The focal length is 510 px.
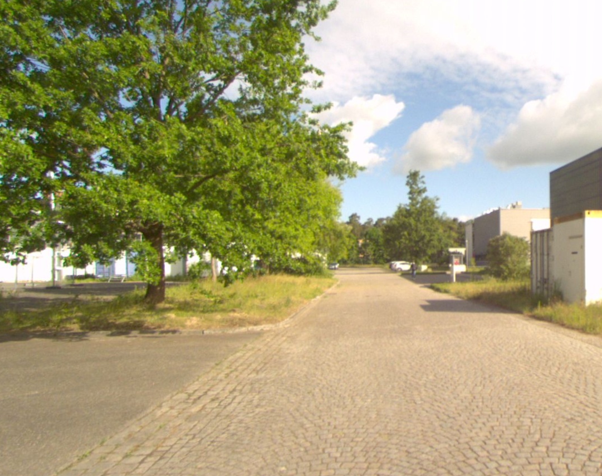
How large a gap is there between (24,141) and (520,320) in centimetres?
1136

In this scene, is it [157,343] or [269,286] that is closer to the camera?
[157,343]

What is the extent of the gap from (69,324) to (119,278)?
36.5 meters

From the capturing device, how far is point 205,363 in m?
9.36

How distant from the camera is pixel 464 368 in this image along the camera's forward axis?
23.8 ft

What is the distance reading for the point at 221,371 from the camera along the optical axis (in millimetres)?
8639

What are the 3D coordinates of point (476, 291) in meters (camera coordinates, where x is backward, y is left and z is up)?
(-19.79, -7.17, -2.19)

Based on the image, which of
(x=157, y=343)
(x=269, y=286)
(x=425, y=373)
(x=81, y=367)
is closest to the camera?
(x=425, y=373)

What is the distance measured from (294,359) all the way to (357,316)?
21.5ft

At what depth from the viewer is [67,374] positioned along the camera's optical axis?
8969mm

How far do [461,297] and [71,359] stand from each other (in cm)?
1472

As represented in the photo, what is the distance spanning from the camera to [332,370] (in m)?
8.08

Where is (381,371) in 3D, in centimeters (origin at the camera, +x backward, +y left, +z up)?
(-771, -124, -204)

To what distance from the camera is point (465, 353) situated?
8.43m

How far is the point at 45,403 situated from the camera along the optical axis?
7.18m

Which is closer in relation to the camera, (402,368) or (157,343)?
(402,368)

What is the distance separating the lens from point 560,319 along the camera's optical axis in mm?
11118

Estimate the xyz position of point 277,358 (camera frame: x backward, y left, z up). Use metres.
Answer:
(-9.63, 0.33, -2.18)

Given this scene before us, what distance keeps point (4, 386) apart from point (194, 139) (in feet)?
20.8

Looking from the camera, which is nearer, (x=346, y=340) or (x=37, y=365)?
(x=37, y=365)

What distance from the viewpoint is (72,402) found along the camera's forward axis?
7.21 meters

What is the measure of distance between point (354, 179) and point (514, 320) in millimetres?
5635

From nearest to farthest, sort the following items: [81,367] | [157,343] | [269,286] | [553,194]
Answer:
[81,367], [157,343], [269,286], [553,194]
